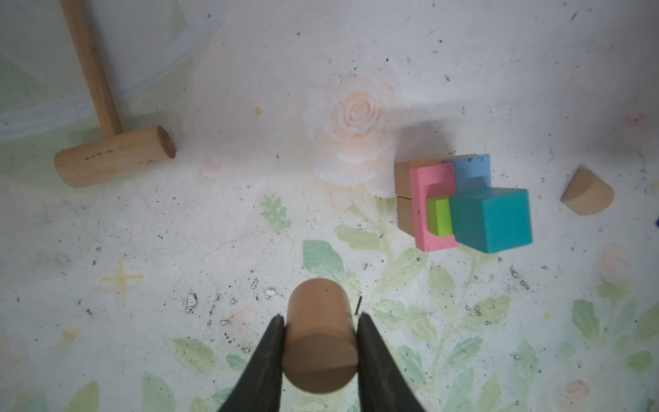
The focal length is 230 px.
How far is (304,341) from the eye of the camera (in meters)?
0.08

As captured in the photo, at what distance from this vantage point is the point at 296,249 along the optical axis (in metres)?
0.21

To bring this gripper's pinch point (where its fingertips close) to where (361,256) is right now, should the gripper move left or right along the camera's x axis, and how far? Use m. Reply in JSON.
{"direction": "right", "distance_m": 0.038}

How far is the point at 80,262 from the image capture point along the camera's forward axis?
19.5 centimetres

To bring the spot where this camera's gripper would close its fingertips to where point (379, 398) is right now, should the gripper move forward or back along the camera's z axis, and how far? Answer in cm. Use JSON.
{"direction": "back", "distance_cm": 3.1}

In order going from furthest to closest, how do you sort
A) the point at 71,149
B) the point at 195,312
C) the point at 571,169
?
the point at 571,169, the point at 195,312, the point at 71,149

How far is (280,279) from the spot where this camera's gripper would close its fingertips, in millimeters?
125

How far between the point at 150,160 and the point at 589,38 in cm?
40.0

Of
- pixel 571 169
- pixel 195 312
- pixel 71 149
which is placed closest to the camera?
pixel 71 149

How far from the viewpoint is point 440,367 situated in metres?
0.24

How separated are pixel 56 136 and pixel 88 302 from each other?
13.2cm

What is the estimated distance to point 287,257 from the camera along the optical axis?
0.692ft

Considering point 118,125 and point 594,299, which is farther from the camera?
point 594,299

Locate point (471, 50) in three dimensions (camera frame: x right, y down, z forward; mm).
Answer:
(136, -125, 209)

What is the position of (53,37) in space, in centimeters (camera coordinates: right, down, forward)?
(-20.7, -11.6, 17.8)

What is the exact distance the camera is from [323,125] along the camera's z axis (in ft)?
0.67

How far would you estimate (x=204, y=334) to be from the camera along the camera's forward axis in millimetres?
210

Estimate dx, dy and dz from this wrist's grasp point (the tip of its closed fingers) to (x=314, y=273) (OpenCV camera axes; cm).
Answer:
(-0.6, 1.4, 12.0)

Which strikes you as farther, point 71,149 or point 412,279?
point 412,279

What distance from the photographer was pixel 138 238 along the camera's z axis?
198mm

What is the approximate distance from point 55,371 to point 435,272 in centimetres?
35.2

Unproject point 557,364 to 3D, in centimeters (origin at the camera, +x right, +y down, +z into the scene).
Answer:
(25.4, 16.7, 24.9)

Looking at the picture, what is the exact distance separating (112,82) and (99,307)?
177 millimetres

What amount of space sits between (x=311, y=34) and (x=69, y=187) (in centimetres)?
23.3

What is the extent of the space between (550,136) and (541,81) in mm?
50

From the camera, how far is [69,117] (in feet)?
0.60

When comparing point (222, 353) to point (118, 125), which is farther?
point (222, 353)
